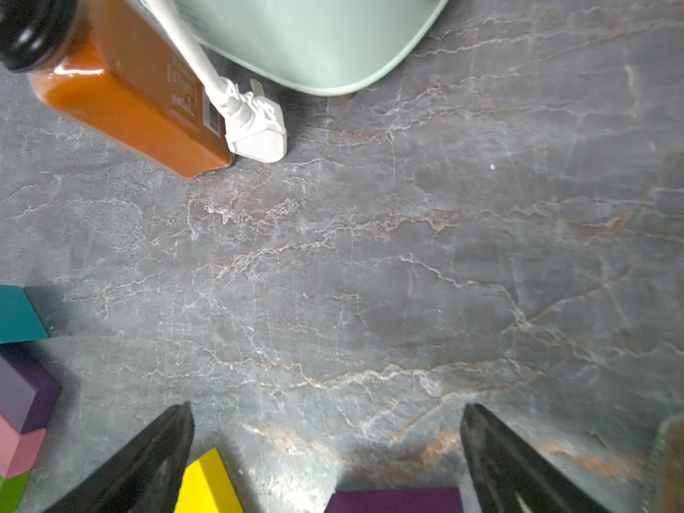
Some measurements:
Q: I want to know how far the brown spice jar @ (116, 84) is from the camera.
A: 4.3 inches
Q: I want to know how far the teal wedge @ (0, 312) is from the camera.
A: 7.7 inches
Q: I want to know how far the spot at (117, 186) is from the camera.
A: 8.2 inches
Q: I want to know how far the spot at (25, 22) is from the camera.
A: 3.4 inches
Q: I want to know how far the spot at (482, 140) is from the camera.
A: 5.7 inches
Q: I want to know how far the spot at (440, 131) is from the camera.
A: 5.9 inches
